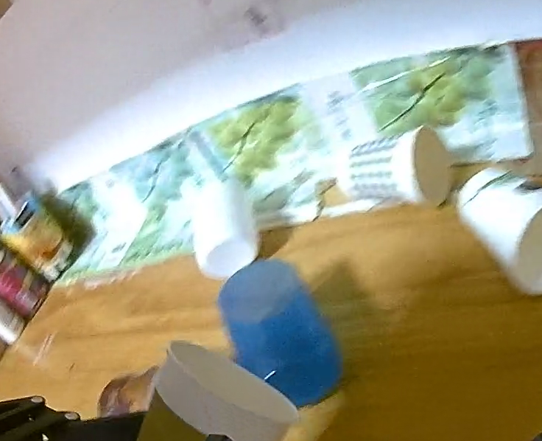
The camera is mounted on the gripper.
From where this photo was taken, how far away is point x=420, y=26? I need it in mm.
378 mm from the camera.

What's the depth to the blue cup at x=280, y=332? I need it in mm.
I'd estimate 285 mm.

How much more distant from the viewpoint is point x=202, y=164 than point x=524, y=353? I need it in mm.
Depth difference is 333 mm.

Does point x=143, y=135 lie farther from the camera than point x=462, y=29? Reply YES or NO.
YES

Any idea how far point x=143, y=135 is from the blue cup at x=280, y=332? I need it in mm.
377 mm or so.

